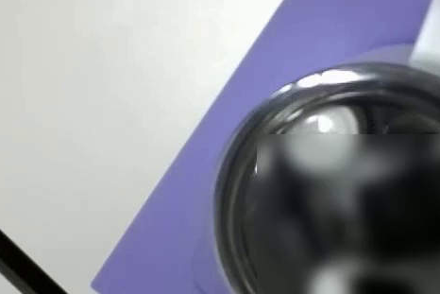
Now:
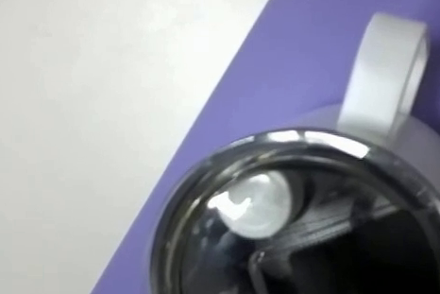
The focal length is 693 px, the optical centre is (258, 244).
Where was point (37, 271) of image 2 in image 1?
[75, 203]
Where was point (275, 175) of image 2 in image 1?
[344, 111]
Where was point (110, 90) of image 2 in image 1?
[158, 22]
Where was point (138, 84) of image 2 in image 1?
[188, 17]
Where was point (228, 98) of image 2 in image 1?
[279, 35]
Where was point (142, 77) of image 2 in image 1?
[192, 10]
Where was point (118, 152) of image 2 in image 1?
[164, 86]
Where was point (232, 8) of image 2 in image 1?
out of view
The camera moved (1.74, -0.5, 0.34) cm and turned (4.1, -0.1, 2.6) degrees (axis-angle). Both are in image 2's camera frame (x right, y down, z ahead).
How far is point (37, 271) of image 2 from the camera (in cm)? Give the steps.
Match in image 1: (75, 203)
Lens distortion: small
Corrected for the turn = (75, 203) rotated by (-4.1, 0.1, -2.6) degrees = (76, 261)
Shift in x = 76 − 37 = 39 px
Pixels from centre = 76 − 258 = -182 px
Depth = (focal length × move right − pixels from centre × move ahead) / shift = (693 × 1.74 − (-182) × 0.34) / 39 = (1205.82 − (-61.88)) / 39 = 1267.7 / 39 = 32.5 cm
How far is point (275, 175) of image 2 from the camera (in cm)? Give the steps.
Match in image 1: (344, 111)
Lens distortion: small
Corrected for the turn = (344, 111) rotated by (-4.1, 0.1, -2.6) degrees = (339, 158)
Shift in x = 339 − 275 = 64 px
Pixels from centre = 339 − 258 = 81 px
Depth = (focal length × move right − pixels from centre × move ahead) / shift = (693 × 1.74 − 81 × 0.34) / 64 = (1205.82 − 27.54) / 64 = 1178.28 / 64 = 18.4 cm
